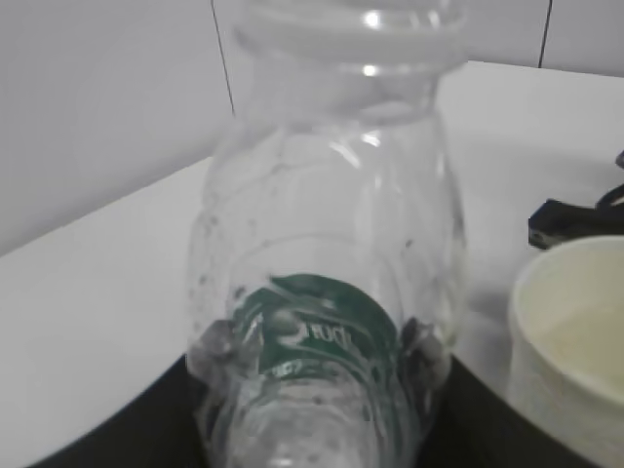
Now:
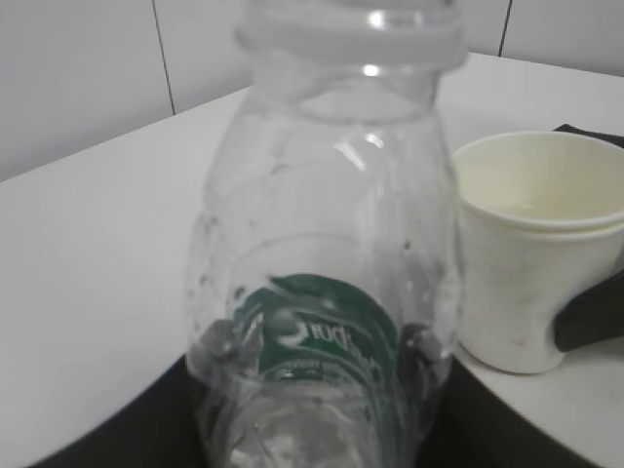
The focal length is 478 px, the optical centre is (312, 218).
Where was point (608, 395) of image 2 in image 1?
out of view
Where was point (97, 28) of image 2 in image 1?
[174, 72]
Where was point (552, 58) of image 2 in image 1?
[591, 66]
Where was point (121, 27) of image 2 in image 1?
[192, 69]
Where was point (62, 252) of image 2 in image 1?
[162, 267]
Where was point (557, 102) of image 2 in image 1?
[596, 112]
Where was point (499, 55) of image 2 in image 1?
[539, 66]
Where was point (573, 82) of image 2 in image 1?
[613, 90]
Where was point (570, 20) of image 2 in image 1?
[608, 30]
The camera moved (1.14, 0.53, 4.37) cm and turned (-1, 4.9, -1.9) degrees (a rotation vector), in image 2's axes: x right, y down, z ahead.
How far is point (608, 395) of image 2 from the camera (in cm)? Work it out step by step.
Match in image 1: out of view, so can't triangulate
Depth ≈ 19.4 cm
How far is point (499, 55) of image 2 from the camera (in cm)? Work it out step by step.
Match in image 1: (539, 66)
Lens distortion: small
Without the rotation = (539, 66) rotated by (1, -4.9, 1.9) degrees = (497, 69)
Disparity in y = 69 − 55 = 14 px
Pixels from centre = 69 − 218 = -149 px
Depth = (focal length × move down − pixels from centre × move ahead) ÷ disparity = (478 × 0.53 − (-149) × 4.37) ÷ 14 = (253.34 − (-651.13)) ÷ 14 = 904.47 ÷ 14 = 64.6 cm
